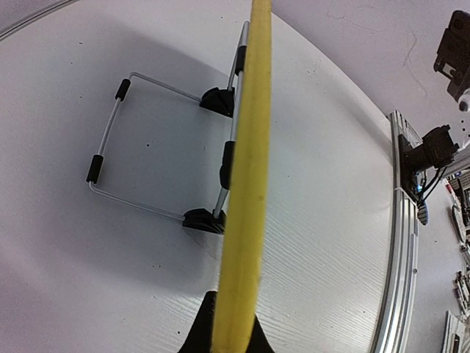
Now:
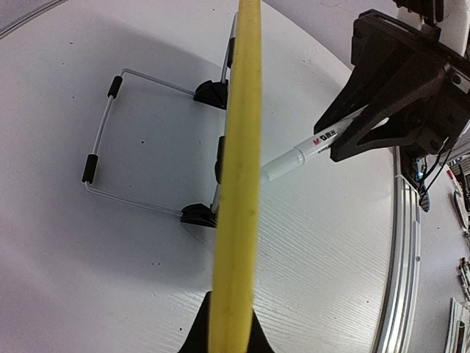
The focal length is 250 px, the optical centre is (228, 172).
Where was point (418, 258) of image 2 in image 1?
[415, 270]
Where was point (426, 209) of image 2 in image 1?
[424, 223]
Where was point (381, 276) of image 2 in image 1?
[378, 287]
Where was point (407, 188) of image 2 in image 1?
[406, 201]
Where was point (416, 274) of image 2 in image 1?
[413, 287]
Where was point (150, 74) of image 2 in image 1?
[157, 79]
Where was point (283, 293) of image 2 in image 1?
[281, 300]
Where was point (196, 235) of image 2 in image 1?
[197, 239]
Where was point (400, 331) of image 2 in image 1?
[395, 342]
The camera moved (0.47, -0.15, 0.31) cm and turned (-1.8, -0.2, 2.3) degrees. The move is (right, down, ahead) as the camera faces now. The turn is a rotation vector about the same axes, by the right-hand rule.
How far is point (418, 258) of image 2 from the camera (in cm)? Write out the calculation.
In image 1: (415, 270)
Lens distortion: too large to triangulate
Depth by eye ≈ 37.4 cm
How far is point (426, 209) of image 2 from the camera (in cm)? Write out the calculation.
In image 1: (424, 223)
Lens distortion: too large to triangulate
Depth by eye ≈ 46.5 cm
